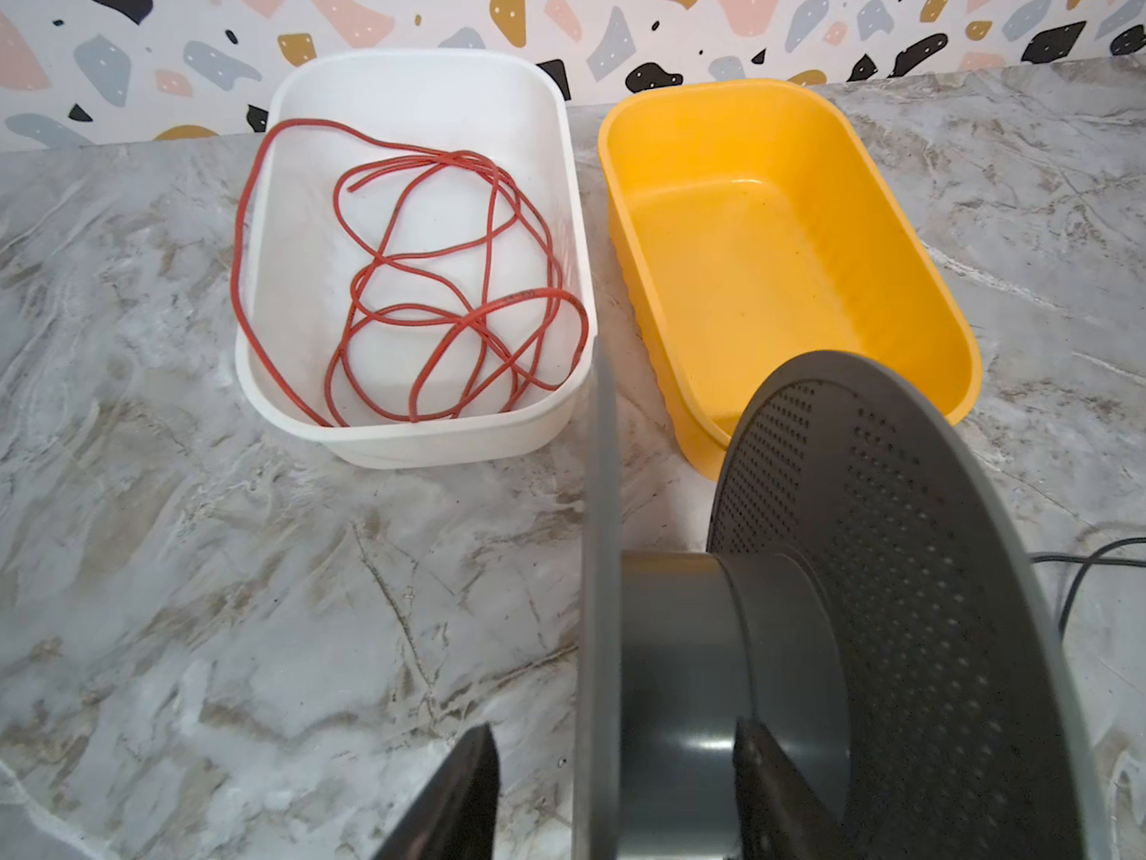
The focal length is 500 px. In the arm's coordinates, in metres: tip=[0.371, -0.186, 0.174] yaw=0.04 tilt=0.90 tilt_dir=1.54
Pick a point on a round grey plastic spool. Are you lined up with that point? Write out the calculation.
Round grey plastic spool: pixel (855, 492)
Where the gripper would land, going straight down: (615, 763)
Error right in the picture ~ 0.054 m
Error up in the picture ~ 0.049 m
Picture right, in the arm's axes = (cos(yaw), sin(yaw)) = (cos(0.04), sin(0.04)) = (0.999, 0.040)
Picture up, in the arm's axes = (-sin(yaw), cos(yaw)) = (-0.040, 0.999)
Move = error right * picture right + error up * picture up = 0.054 * (0.999, 0.040) + 0.049 * (-0.040, 0.999) = (0.052, 0.051) m
New position = tip + move = (0.371, -0.186) + (0.052, 0.051) = (0.423, -0.135) m
Distance to move = sqrt(0.052**2 + 0.051**2) = 0.073 m
Lined up (within 0.02 m)? 0.073 >= 0.02, so no
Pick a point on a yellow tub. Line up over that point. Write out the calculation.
Yellow tub: pixel (775, 261)
Where the gripper would land, going straight down: (615, 763)
Error right in the picture ~ 0.127 m
Error up in the picture ~ 0.275 m
Picture right, in the arm's axes = (cos(yaw), sin(yaw)) = (cos(0.04), sin(0.04)) = (0.999, 0.040)
Picture up, in the arm's axes = (-sin(yaw), cos(yaw)) = (-0.040, 0.999)
Move = error right * picture right + error up * picture up = 0.127 * (0.999, 0.040) + 0.275 * (-0.040, 0.999) = (0.116, 0.280) m
New position = tip + move = (0.371, -0.186) + (0.116, 0.280) = (0.487, 0.094) m
Distance to move = sqrt(0.116**2 + 0.280**2) = 0.303 m
Already lined up (within 0.02 m)? 0.303 >= 0.02, so no
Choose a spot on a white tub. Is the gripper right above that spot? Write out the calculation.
White tub: pixel (446, 99)
Where the gripper would land, going straight down: (615, 763)
Error right in the picture ~ -0.096 m
Error up in the picture ~ 0.347 m
Picture right, in the arm's axes = (cos(yaw), sin(yaw)) = (cos(0.04), sin(0.04)) = (0.999, 0.040)
Picture up, in the arm's axes = (-sin(yaw), cos(yaw)) = (-0.040, 0.999)
Move = error right * picture right + error up * picture up = -0.096 * (0.999, 0.040) + 0.347 * (-0.040, 0.999) = (-0.110, 0.343) m
New position = tip + move = (0.371, -0.186) + (-0.110, 0.343) = (0.261, 0.157) m
Distance to move = sqrt((-0.110)**2 + 0.343**2) = 0.360 m
Lined up (within 0.02 m)? 0.360 >= 0.02, so no
